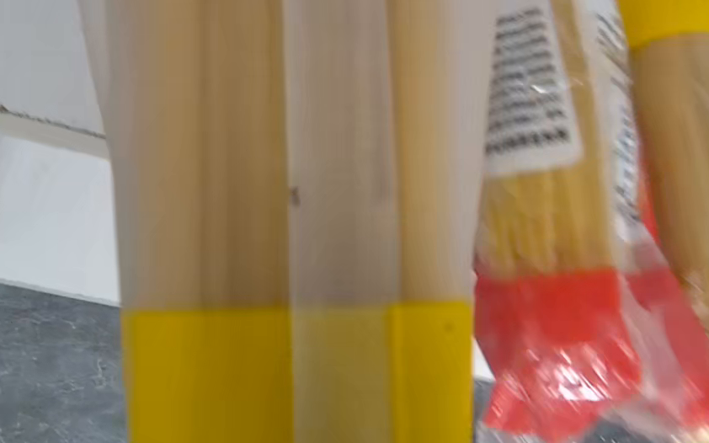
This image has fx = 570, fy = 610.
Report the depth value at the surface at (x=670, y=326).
roughly 16.9 centimeters
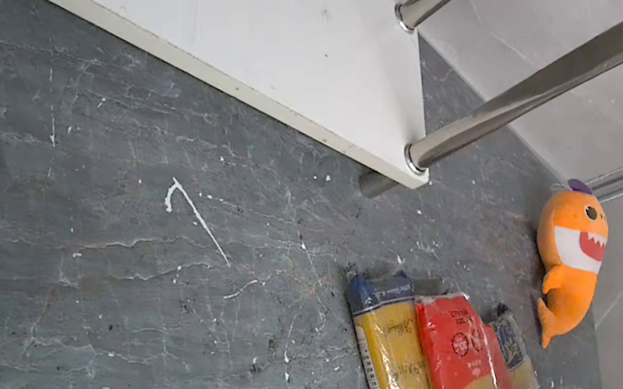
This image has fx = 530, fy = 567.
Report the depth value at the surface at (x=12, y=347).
roughly 30.4 centimeters
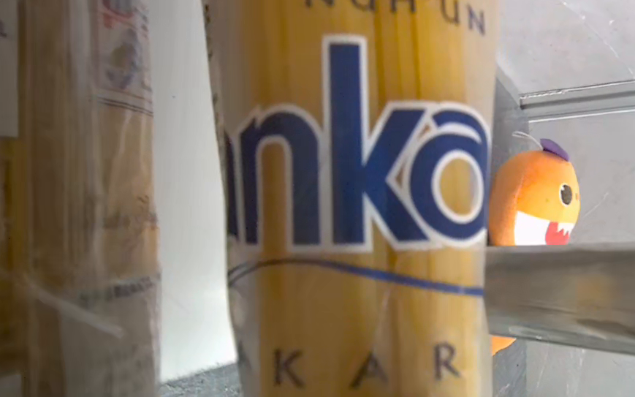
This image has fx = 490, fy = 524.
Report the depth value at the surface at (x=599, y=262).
roughly 14.8 centimeters
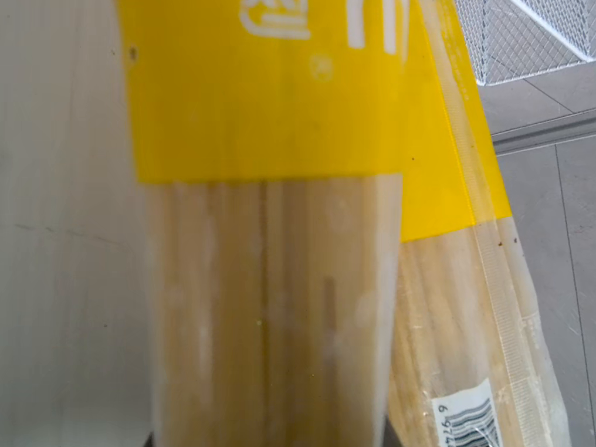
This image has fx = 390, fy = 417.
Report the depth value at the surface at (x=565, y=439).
roughly 16.1 centimeters
